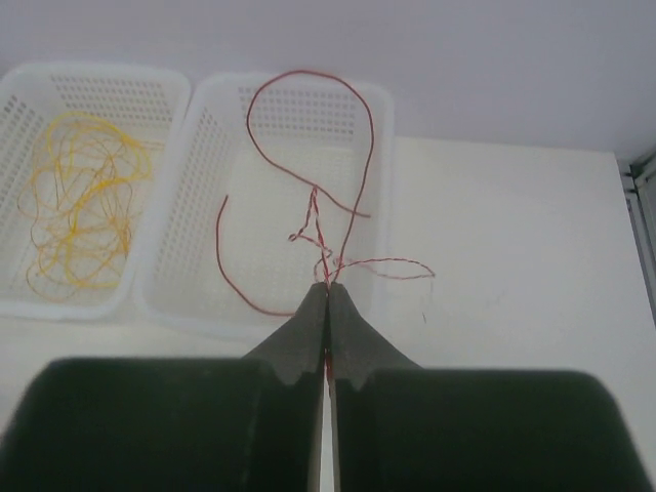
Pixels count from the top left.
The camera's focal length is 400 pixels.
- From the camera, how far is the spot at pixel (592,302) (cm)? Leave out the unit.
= 54.8
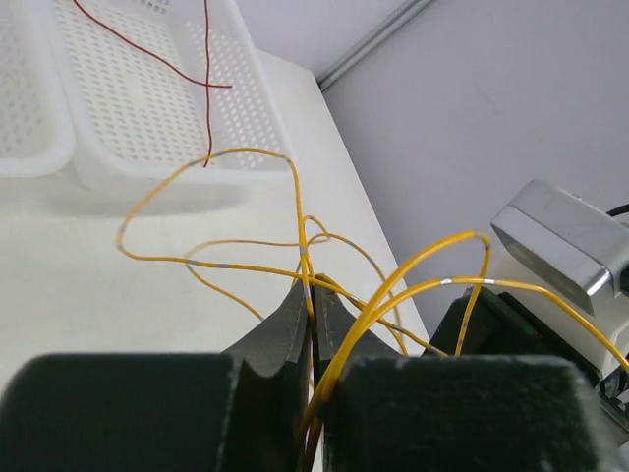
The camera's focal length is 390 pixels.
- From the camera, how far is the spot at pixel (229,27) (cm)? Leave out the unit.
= 54.2
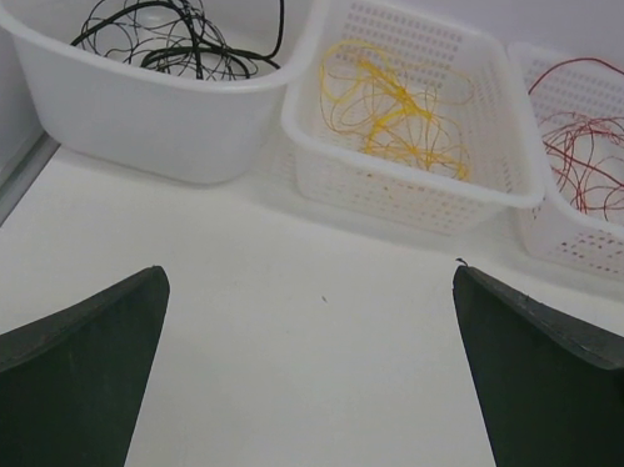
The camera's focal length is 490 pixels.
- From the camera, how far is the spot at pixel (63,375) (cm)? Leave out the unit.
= 9.0
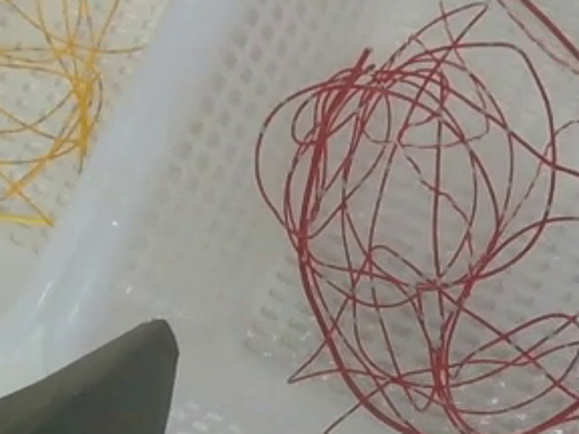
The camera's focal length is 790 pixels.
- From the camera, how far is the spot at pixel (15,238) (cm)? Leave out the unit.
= 45.0
